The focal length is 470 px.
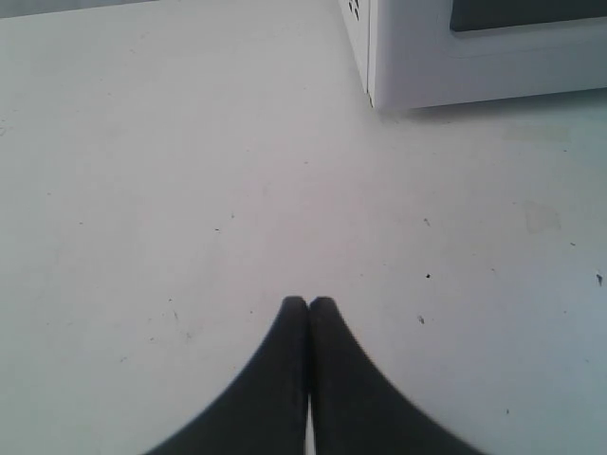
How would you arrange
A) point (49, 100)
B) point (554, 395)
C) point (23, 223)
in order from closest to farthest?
point (554, 395) < point (23, 223) < point (49, 100)

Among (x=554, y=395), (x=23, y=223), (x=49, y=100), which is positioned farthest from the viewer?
(x=49, y=100)

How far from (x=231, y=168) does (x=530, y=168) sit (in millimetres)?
243

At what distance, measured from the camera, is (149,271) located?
0.317 m

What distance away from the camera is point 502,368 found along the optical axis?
25.0cm

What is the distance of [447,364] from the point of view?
0.253 meters

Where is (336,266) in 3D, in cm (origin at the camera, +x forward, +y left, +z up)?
(31.1, -2.3, -4.0)

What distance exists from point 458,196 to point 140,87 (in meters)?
0.349

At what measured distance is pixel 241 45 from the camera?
55.6 cm

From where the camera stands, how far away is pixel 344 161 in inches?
15.56

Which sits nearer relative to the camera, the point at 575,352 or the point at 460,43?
the point at 575,352

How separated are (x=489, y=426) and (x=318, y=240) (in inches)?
6.04

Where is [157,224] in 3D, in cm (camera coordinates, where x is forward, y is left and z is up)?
(35.3, 10.8, -1.3)

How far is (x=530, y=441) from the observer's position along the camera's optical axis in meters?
0.226

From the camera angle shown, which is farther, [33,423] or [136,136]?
[136,136]

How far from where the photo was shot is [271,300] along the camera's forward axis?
294 millimetres

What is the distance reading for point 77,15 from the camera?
64.3cm

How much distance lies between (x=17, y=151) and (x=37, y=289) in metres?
0.184

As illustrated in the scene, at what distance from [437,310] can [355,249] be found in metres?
0.069

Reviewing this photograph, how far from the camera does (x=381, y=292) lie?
0.961 ft

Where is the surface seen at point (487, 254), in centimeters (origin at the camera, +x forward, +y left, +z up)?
(31.1, -12.3, -3.2)

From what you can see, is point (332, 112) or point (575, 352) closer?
point (575, 352)

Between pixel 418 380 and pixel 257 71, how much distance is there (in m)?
0.373
